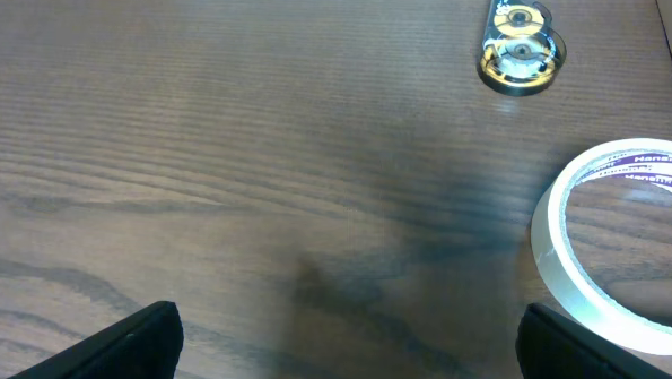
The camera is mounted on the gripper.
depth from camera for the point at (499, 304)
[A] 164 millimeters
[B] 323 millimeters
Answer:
A
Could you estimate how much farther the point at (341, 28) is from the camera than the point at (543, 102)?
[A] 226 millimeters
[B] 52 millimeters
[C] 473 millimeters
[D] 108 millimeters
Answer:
B
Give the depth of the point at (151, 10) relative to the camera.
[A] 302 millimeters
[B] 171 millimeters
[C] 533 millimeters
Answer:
A
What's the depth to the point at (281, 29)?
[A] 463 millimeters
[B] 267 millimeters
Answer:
B
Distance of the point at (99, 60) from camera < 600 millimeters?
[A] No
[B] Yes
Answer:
B
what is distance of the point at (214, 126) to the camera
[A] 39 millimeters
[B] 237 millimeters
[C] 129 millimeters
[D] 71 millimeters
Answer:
B
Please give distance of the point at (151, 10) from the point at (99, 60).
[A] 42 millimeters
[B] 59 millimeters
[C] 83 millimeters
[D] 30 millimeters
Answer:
B
